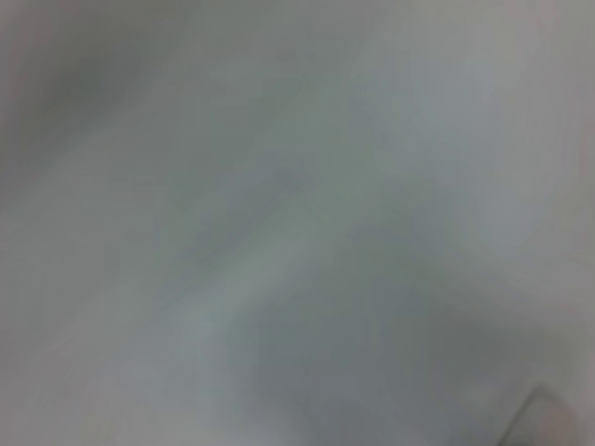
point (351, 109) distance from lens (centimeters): 19.9
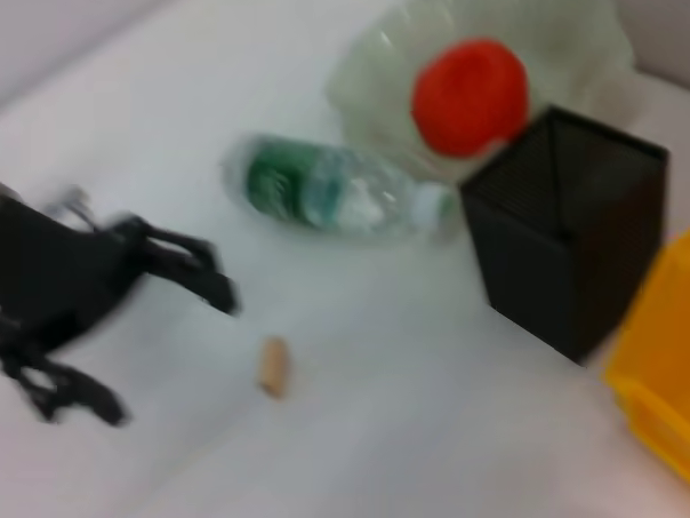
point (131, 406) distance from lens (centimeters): 47.5
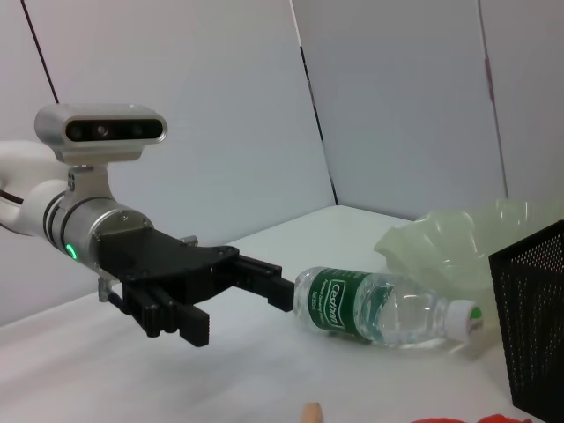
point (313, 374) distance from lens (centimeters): 46.4
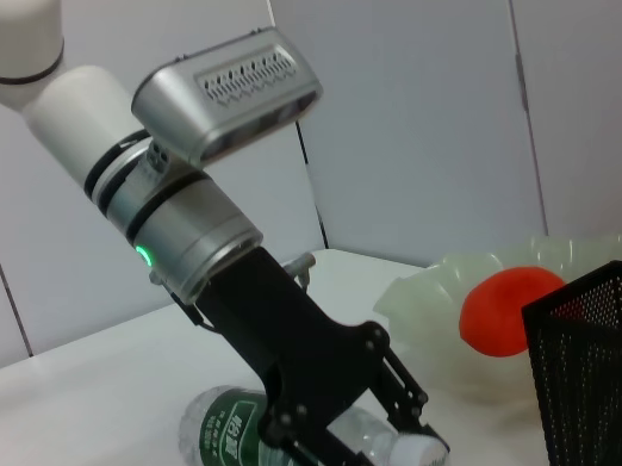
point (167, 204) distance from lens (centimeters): 35.9
